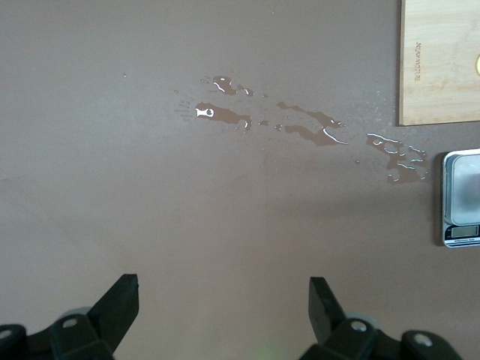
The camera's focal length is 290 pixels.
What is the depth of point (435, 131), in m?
0.59
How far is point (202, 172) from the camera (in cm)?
61.0
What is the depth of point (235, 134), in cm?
59.6
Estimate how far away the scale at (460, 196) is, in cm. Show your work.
Actual span ≈ 20.2 cm
Opposite edges: (460, 151), (460, 246)
Span in pixels = 246 - 151 = 95 px
Distance = focal length * actual span / span in pixels = 290 * 20.2 / 95 = 61.7 cm
